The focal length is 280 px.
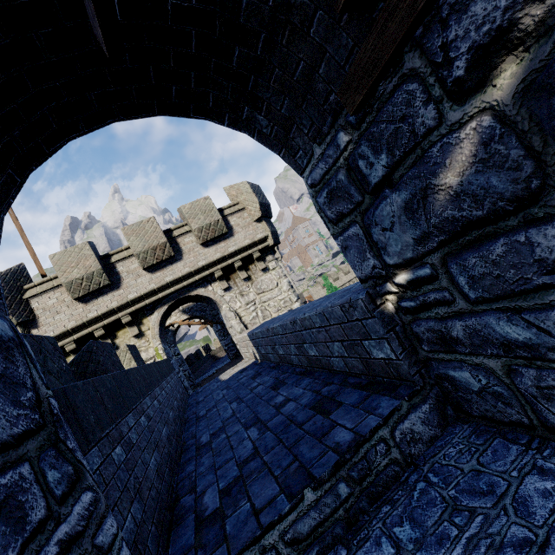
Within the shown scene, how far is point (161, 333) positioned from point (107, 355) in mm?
6252

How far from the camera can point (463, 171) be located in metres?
1.65

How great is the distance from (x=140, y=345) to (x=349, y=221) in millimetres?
10813

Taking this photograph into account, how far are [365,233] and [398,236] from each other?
361 mm

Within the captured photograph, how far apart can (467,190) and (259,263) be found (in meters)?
11.6

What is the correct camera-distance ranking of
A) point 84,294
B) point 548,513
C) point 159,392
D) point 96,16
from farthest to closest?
point 84,294 → point 159,392 → point 548,513 → point 96,16

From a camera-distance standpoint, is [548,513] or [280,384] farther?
[280,384]

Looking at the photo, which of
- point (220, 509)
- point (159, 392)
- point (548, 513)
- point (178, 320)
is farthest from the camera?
point (178, 320)

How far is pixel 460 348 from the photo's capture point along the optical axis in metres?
2.28

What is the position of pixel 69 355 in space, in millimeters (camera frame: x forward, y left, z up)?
(10289, 7701, -2878)

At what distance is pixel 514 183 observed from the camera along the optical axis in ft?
4.83

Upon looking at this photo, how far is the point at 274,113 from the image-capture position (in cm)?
264

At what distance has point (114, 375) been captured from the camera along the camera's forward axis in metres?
3.67

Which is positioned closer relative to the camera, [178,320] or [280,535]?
[280,535]

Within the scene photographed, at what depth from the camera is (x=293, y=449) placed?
287 cm

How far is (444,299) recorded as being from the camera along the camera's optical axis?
219cm

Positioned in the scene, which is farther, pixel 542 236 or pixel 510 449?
pixel 510 449

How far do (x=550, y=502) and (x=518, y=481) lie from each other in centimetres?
21

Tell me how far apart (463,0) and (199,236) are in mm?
11390

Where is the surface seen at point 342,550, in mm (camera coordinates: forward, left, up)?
(2082, -485, -2046)

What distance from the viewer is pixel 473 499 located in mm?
1913

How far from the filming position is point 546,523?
5.19 feet

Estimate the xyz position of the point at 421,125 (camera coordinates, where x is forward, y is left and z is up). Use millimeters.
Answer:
(1735, -898, 952)
